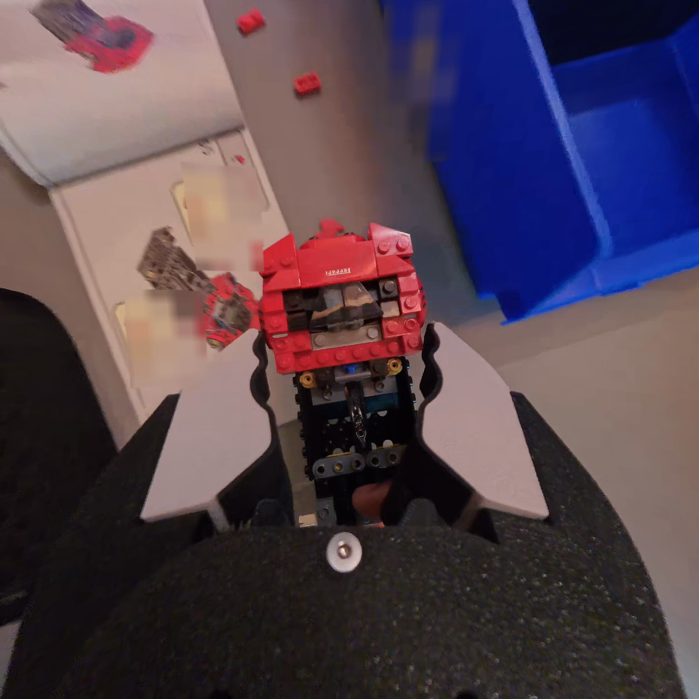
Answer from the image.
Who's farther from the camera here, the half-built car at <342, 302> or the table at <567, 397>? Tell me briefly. The table is the more distant one.
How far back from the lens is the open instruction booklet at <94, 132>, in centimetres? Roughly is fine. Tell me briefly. Roughly 17 cm from the viewpoint.
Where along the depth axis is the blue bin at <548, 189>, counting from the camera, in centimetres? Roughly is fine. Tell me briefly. That's 10 cm.
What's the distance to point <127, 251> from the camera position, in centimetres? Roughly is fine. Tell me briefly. The camera is 18 cm from point <127, 251>.
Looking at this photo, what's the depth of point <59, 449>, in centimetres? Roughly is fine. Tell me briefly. 16 cm from the camera.
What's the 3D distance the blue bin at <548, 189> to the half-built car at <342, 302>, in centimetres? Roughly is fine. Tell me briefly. Around 8 cm.
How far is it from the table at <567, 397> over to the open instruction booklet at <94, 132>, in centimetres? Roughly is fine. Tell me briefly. About 33 cm.
